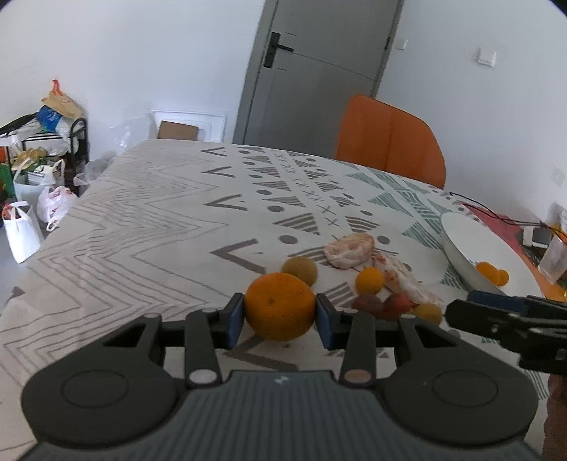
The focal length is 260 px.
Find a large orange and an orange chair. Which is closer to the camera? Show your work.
Large orange: pixel (280, 306), depth ≈ 13.3 cm
Orange chair: pixel (388, 140), depth ≈ 79.1 cm
Comparison: 13.3 < 79.1
Answer: large orange
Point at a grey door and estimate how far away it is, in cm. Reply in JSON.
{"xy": [319, 71], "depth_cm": 140.3}
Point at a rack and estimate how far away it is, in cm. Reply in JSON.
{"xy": [85, 137], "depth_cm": 125.1}
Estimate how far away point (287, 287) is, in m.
0.140
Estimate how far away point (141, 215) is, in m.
0.225
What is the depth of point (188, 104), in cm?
137.3
